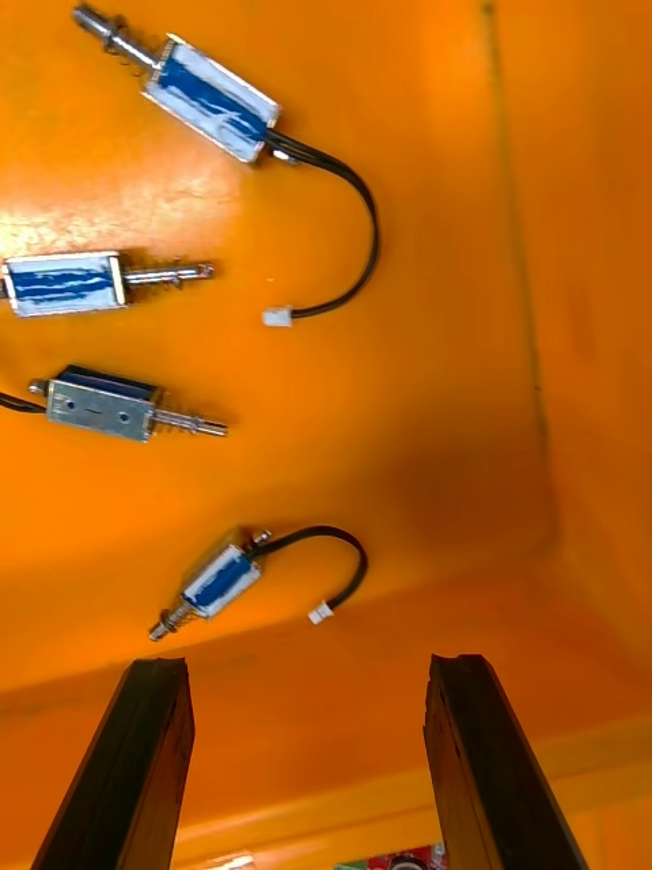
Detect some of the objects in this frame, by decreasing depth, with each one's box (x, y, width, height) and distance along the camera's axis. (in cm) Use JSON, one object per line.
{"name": "small metal solenoid", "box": [149, 525, 219, 117], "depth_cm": 18.2}
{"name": "small metal solenoid", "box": [30, 366, 198, 76], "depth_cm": 15.3}
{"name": "small metal solenoid", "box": [0, 250, 213, 67], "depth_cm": 14.1}
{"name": "small metal solenoid", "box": [72, 3, 208, 160], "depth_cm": 12.7}

